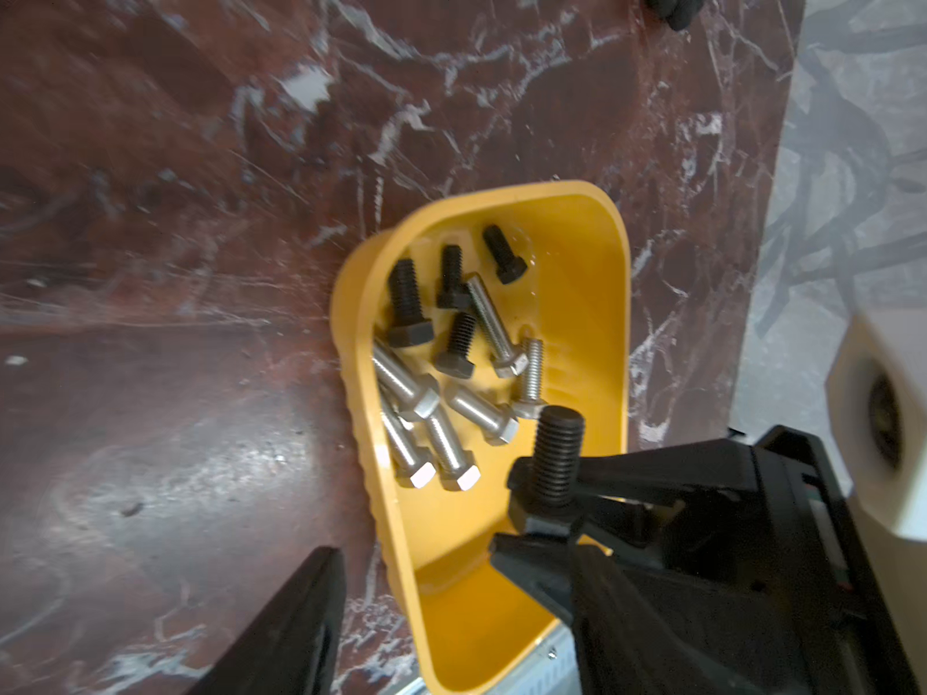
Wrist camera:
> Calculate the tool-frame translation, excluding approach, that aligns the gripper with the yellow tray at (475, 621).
right by 1.2 cm; down by 16.6 cm
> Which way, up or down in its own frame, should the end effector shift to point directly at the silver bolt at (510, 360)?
down
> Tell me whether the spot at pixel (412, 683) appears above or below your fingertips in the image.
below
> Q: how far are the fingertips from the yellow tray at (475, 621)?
18.5 cm
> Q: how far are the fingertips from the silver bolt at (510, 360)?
15.9 cm
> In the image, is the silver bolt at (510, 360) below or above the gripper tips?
above
